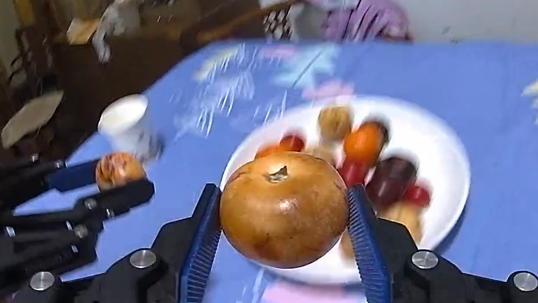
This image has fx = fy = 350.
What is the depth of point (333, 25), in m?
1.21
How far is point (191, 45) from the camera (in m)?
1.24
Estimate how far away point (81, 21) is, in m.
1.64
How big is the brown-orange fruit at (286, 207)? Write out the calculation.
Physical span ≈ 4.3 cm
Edges: (221, 195), (347, 220)
Apparent span = sqrt((347 - 221)^2 + (220 - 195)^2) = 128 px
